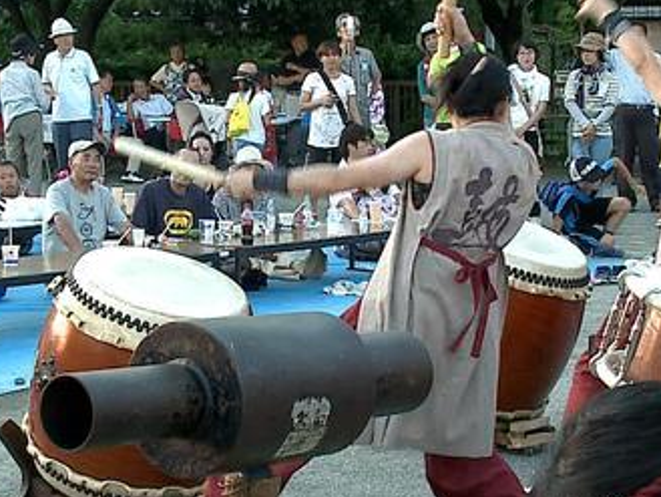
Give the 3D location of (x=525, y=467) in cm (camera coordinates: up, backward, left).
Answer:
(-84, -566, -75)

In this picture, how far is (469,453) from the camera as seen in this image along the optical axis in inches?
168

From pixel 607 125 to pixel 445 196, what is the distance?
28.9ft

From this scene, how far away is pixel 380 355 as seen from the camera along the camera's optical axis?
5.54 ft

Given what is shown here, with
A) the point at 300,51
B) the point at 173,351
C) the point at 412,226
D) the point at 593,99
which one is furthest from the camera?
the point at 300,51

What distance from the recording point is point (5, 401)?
662 centimetres

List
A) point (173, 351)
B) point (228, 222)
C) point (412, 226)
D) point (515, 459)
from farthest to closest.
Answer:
point (228, 222), point (515, 459), point (412, 226), point (173, 351)

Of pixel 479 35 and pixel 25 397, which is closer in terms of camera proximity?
pixel 25 397

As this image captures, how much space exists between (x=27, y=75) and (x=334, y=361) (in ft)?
36.4

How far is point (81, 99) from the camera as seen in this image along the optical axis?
12.2 m

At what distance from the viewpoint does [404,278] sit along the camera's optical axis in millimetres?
4283

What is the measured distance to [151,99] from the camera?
17925mm

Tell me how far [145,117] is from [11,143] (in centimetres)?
527

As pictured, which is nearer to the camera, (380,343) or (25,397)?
(380,343)

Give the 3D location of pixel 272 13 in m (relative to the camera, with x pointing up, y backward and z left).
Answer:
(3.01, -18.68, 0.75)

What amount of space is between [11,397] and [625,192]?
7.28 m

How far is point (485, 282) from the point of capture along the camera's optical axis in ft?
14.2

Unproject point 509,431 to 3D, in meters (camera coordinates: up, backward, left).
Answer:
(-0.71, -5.75, -0.70)

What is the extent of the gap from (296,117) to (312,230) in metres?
6.65

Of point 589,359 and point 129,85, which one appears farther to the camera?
point 129,85

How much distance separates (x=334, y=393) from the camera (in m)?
1.61

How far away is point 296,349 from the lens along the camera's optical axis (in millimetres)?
1591

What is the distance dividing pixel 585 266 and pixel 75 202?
3531 millimetres
